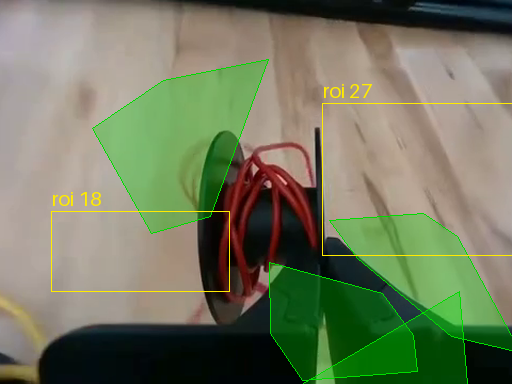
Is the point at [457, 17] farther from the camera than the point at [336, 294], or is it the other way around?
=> The point at [457, 17].
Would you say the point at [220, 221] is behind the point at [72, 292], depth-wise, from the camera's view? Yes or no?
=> No.
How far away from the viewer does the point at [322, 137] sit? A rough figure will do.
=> 27 cm.
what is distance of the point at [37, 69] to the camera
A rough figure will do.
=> 29 cm.
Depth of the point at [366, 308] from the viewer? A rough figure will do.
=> 6 cm.
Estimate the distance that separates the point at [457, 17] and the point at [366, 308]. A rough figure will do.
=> 44 cm.
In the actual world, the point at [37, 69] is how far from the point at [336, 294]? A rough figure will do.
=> 31 cm.
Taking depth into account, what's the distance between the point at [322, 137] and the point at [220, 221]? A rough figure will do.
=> 18 cm.
